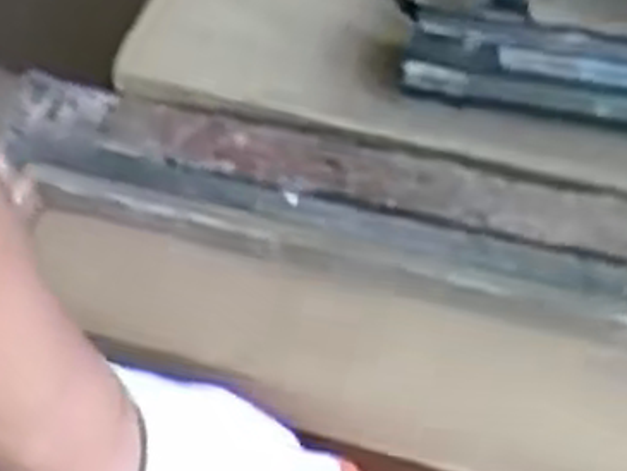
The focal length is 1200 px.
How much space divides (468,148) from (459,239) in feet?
0.202

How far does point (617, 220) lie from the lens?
563 mm

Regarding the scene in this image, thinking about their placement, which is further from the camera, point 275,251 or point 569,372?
point 275,251

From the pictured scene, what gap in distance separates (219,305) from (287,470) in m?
0.129

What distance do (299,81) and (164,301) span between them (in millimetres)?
142

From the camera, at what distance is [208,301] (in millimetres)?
641

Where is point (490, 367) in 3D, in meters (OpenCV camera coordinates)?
(0.084, 0.062, 0.567)

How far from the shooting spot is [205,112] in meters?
0.650

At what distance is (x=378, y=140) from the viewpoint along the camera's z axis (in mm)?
629

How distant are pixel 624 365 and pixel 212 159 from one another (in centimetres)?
23.6

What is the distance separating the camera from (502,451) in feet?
1.831

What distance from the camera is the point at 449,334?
0.578 meters

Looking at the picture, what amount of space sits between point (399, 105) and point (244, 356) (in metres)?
0.152

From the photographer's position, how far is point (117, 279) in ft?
2.169

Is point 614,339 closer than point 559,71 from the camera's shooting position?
Yes

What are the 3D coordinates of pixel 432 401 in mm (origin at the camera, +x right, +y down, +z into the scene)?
(57, 79, 569)

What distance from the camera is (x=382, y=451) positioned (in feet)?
1.894

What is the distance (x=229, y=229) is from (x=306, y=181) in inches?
2.07

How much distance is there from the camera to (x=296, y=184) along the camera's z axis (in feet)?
2.023

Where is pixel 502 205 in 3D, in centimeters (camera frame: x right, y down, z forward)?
(9.2, -1.5, 58.3)

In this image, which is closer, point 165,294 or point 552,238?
point 552,238
